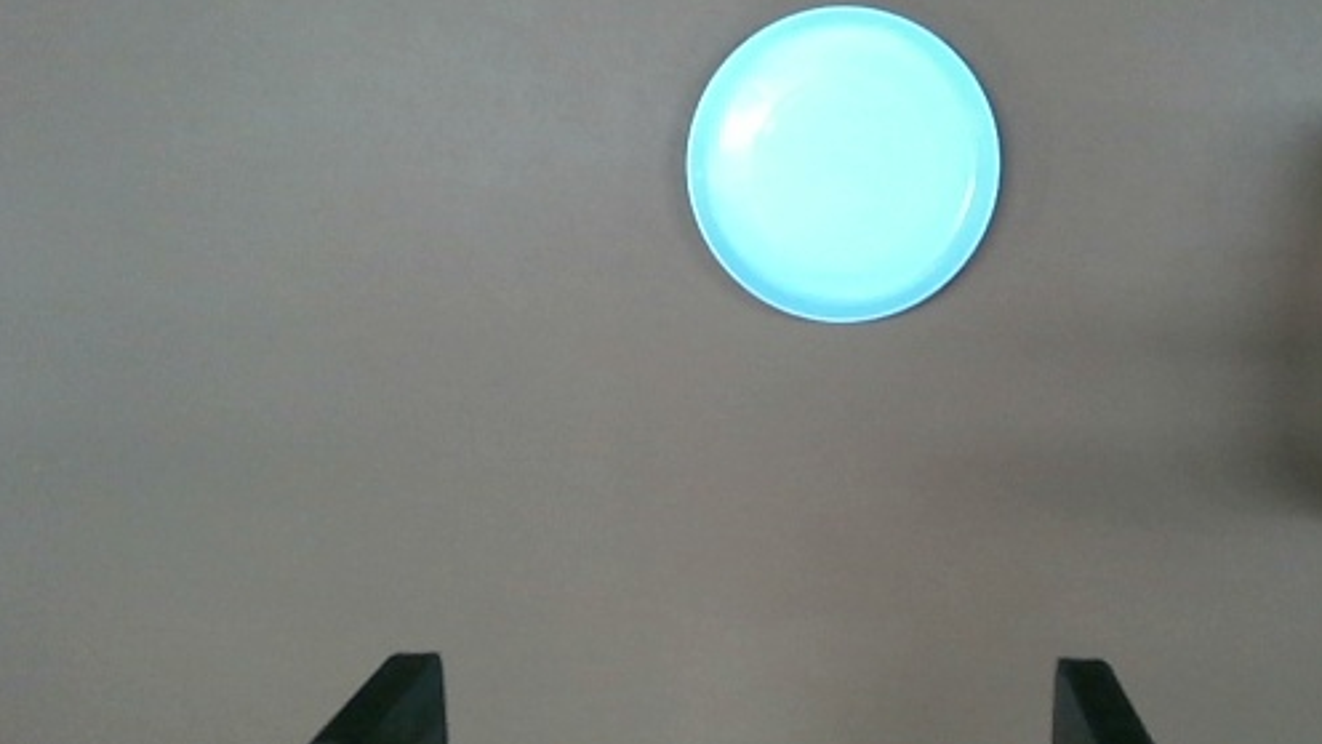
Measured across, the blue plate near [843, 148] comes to 184 mm.
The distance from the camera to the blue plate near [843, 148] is 624 mm.
